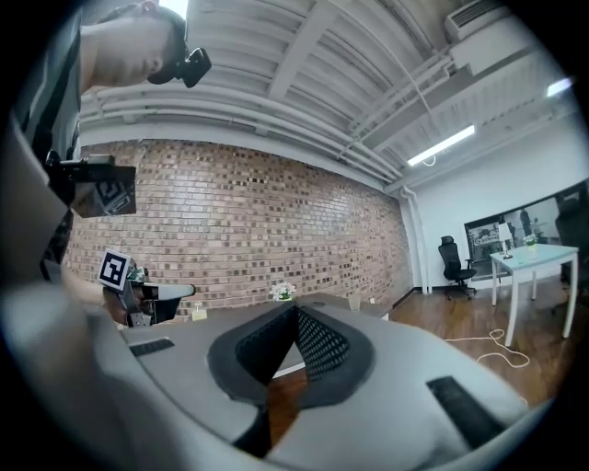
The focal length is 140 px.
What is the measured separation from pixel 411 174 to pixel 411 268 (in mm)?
2191

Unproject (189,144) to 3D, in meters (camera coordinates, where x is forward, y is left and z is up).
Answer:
(1.103, 1.101, 0.911)

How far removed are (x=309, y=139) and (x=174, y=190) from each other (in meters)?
1.62

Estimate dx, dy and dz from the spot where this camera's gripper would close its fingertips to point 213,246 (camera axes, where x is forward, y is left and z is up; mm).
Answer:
(956, 674, -66)

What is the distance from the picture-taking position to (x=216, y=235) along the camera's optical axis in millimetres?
1095

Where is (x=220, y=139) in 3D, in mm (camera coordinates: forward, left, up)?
(1277, 827, 1035)

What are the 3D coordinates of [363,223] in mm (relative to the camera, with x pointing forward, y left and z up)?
(2091, -1115, 141)

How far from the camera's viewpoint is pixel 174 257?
897 millimetres

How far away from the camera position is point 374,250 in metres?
2.07

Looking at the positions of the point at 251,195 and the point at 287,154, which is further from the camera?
the point at 287,154

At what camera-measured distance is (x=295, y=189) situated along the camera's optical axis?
1.59 meters

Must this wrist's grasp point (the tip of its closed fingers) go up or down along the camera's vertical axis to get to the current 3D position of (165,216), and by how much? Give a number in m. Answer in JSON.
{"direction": "up", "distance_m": 0.181}

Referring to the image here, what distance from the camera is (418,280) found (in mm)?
2579

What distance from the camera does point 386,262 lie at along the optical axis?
2.20 metres

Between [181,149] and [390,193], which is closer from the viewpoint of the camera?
[181,149]

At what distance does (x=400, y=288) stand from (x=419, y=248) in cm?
98.7

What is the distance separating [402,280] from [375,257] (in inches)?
47.38

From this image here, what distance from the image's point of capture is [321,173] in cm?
188.0

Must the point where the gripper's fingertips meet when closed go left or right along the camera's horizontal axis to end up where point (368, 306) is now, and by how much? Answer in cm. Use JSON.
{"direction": "right", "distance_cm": 51.7}

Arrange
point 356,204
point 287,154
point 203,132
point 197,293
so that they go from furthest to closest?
point 356,204 → point 287,154 → point 203,132 → point 197,293

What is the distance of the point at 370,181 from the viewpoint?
2.53m

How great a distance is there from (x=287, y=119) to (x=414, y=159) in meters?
1.96

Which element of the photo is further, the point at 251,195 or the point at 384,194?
the point at 384,194

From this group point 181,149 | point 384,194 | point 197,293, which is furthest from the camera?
point 384,194

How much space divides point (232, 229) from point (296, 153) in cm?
133.0

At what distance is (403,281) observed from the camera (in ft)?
8.01

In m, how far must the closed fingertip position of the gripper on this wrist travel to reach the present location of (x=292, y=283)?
1.29
